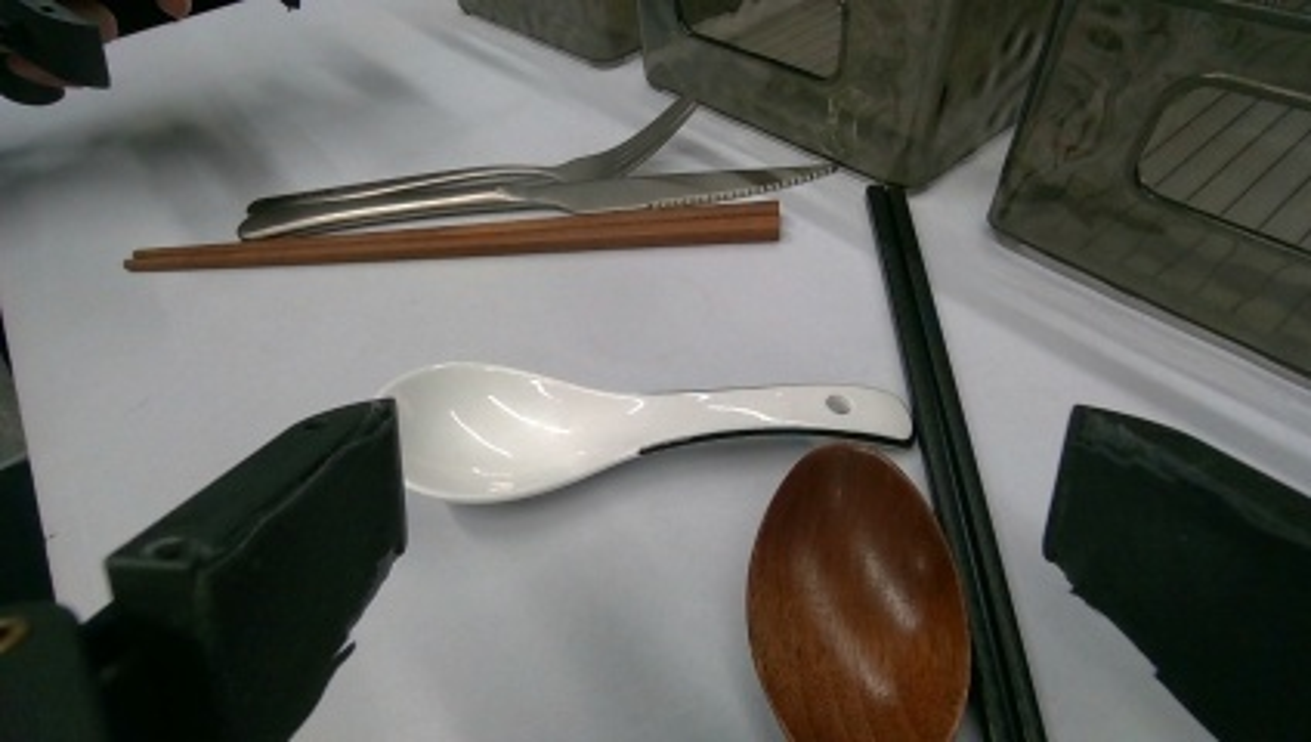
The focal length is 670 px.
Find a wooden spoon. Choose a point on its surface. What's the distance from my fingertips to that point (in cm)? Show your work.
Where the fingertips would meet: at (708, 410), depth ≈ 11.2 cm
Wooden spoon: at (858, 629), depth ≈ 13.2 cm
Ahead = object depth - fingertip depth = 13.2 - 11.2 = 2.0 cm
Right of the fingertips ≈ 3.1 cm
Down from the fingertips ≈ 4.4 cm
Straight-line distance = √(ahead² + right² + down²) = √(2.0² + 3.1² + 4.4²) = 5.7 cm
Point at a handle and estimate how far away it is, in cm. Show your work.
Location: (858, 412)
Edge pixels: (641, 422), (907, 413)
Span in the image = √((907 - 641)² + (422 - 413)²) = 266 px
Real span ≈ 6.6 cm
Distance from the camera = focal length · real span / span in the image = 670 · 6.6 / 266 = 16.6 cm
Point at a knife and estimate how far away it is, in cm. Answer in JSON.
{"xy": [684, 190], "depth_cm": 24.8}
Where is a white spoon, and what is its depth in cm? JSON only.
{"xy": [508, 431], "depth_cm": 16.9}
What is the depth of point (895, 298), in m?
0.198
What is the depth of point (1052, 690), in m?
0.125
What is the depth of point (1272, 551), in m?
0.063
